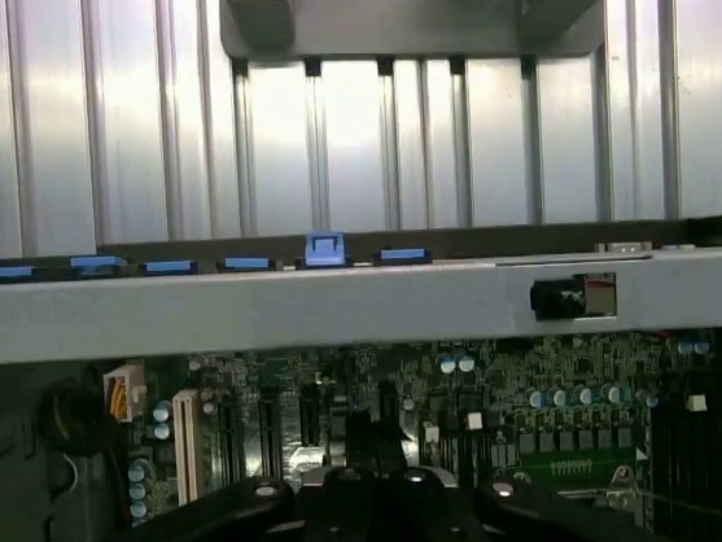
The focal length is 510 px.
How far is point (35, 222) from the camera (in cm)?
27.4
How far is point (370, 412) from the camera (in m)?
0.26
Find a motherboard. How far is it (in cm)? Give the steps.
Pixel: (550, 410)
Endpoints: (127, 442), (654, 404)
Apparent size = sqrt((654 - 127)**2 + (442 - 404)**2) = 528 px
Real size ~ 27.2 cm
Depth = focal length * real size / apparent size = 510 * 27.2 / 528 = 26.3 cm
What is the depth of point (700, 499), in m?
0.27
